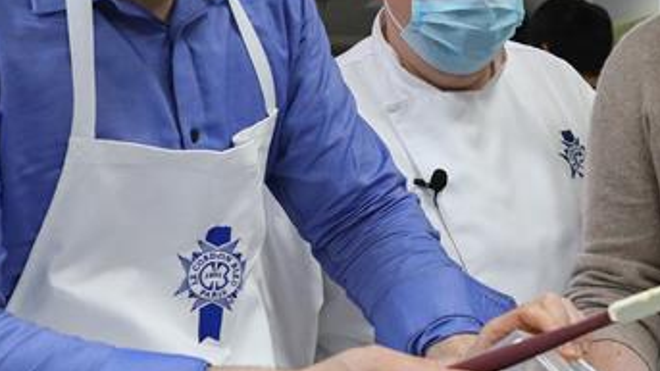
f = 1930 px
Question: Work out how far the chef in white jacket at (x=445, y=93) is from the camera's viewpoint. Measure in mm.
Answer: 2335 mm

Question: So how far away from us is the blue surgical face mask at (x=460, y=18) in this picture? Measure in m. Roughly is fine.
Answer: 2.24 m

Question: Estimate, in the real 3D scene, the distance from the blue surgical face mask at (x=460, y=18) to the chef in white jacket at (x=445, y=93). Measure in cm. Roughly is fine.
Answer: 13 cm

